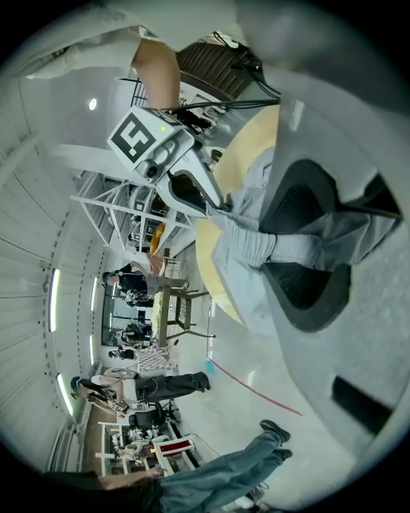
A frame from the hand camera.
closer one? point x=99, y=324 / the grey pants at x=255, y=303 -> the grey pants at x=255, y=303
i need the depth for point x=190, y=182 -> 21.9 cm
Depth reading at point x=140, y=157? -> 13.1 cm
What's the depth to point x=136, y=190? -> 148.2 cm
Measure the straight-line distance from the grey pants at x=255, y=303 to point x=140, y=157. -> 27.3 cm
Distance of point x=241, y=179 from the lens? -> 27.8 cm
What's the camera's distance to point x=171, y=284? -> 215.4 cm
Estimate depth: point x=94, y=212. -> 148.8 cm
